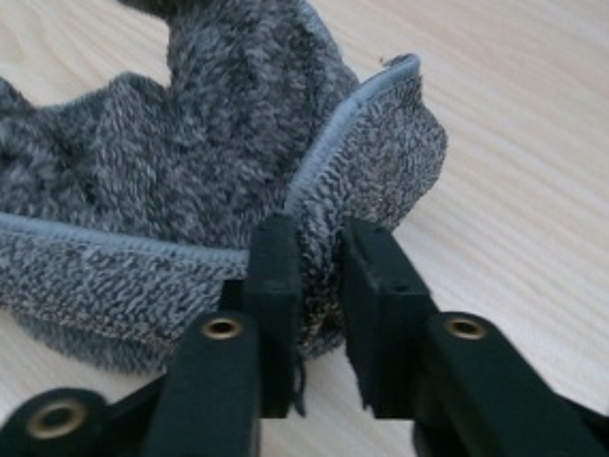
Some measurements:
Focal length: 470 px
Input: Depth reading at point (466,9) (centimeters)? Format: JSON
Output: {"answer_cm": 29}
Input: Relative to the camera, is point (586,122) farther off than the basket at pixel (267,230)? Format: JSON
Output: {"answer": null}
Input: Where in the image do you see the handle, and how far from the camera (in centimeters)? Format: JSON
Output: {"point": null, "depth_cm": null}
